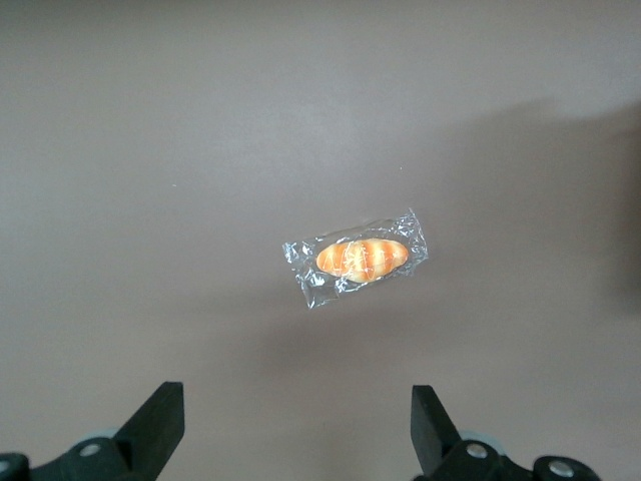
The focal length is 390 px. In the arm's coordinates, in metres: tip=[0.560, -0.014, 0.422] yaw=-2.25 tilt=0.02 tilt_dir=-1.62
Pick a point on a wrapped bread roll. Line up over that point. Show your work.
Wrapped bread roll: at (361, 260)
Where the gripper would land: (308, 237)
Error right in the picture ≈ 0.074 m
Error up in the picture ≈ -0.029 m
Picture right, in the arm's axes = (cos(yaw), sin(yaw)) = (cos(-2.25), sin(-2.25)) = (-0.628, -0.778)
Picture up, in the arm's axes = (-sin(yaw), cos(yaw)) = (0.778, -0.628)
Move = error right × picture right + error up × picture up = 0.074 × (-0.628, -0.778) + (-0.029) × (0.778, -0.628) = (-0.069, -0.039) m
Target = tip + move = (0.560, -0.014) + (-0.069, -0.039) = (0.491, -0.053) m
Distance to move = √((-0.069)² + (-0.039)²) = 0.079 m
Already lined up (within 0.02 m)? 0.079 ≥ 0.02, so no
